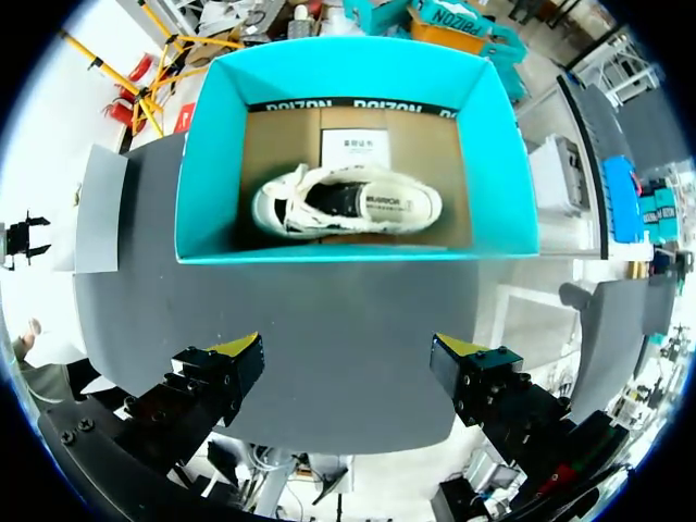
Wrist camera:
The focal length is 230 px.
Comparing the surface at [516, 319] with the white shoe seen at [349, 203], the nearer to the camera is the white shoe seen at [349, 203].
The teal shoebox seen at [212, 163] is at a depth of 25.0 centimeters.
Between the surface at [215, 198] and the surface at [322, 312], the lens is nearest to the surface at [215, 198].
